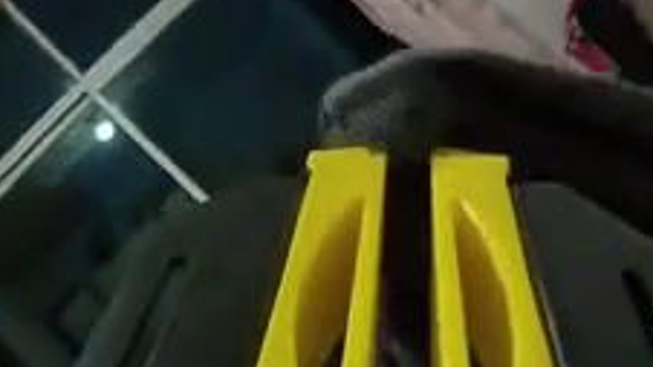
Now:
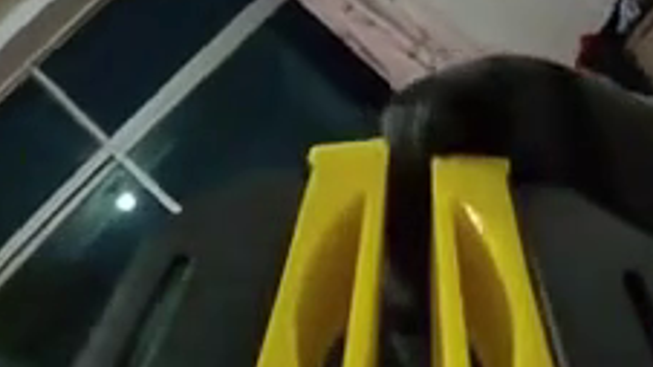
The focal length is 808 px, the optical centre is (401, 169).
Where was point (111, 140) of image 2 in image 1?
[85, 75]
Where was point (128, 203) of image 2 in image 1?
[106, 133]
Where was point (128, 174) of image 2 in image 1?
[103, 110]
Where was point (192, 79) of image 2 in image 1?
[171, 10]
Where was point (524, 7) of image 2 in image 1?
out of view
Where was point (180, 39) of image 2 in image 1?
out of view
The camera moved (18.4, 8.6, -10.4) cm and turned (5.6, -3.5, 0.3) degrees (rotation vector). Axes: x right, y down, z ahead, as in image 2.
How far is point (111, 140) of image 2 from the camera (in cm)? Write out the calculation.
Same point in image 1: (85, 75)
Lens distortion: too large to triangulate
Depth ≈ 412.6 cm
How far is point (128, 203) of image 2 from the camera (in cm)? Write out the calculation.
Same point in image 1: (106, 133)
Lens distortion: too large to triangulate
Depth ≈ 407.1 cm
